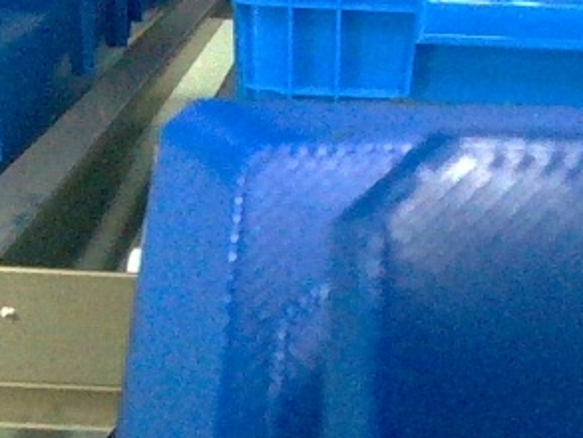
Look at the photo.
(1) Give me the depth of the spot at column 34, row 283. Tell me briefly.
Solution: 40.8 centimeters.
(2) distance the spot at column 444, row 253 and the spot at column 34, row 283
Tell me briefly.
Solution: approx 37.4 centimeters
(3) how far apart the spot at column 392, row 54 and the spot at column 72, row 287
Answer in a sentence.
Solution: I'd say 20.4 centimeters.
(4) Report the depth difference of the spot at column 277, row 84 with respect to the spot at column 398, row 140. Tell me briefly.
Solution: Just about 37.9 centimeters.
(5) Find the distance between the spot at column 277, row 84 and the spot at column 38, row 257. Tell me briefly.
Solution: Somewhere around 16.0 centimeters.
